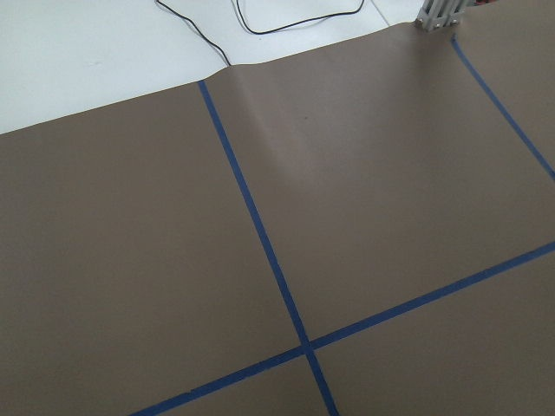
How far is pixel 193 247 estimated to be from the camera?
19.12 inches

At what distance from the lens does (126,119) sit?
0.559m

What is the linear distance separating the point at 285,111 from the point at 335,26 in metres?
0.330

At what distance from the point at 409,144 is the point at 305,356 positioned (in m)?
0.315

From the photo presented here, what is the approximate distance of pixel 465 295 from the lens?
18.51 inches

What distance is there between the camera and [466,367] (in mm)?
438

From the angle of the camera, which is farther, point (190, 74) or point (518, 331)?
point (190, 74)

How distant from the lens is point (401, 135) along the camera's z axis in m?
0.562

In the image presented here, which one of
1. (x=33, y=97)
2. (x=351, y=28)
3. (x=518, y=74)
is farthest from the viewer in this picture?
(x=351, y=28)

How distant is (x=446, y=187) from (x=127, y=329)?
0.427 meters

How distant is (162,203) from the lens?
20.04 inches

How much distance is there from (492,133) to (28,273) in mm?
627

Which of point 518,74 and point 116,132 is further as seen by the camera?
point 518,74

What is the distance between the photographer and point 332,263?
48.3 centimetres

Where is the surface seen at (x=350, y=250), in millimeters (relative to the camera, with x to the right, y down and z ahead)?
(89, 48, 490)

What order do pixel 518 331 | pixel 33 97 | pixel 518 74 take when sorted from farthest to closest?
1. pixel 33 97
2. pixel 518 74
3. pixel 518 331

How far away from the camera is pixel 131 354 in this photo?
0.434 m

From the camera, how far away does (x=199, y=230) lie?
495mm

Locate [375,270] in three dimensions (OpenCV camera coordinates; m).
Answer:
(0.117, 0.072, 0.480)

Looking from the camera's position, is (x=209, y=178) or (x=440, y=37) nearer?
(x=209, y=178)

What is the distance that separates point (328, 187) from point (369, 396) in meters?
0.249

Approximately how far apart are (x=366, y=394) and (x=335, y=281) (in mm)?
124

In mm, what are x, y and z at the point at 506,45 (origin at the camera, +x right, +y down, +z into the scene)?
(364, -263, 639)
